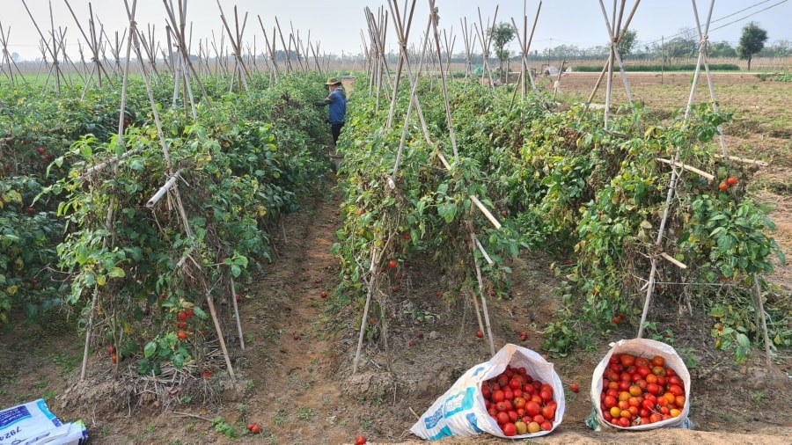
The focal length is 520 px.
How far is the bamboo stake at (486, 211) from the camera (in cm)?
318.6
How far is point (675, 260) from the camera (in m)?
3.35
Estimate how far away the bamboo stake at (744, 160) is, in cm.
330.3
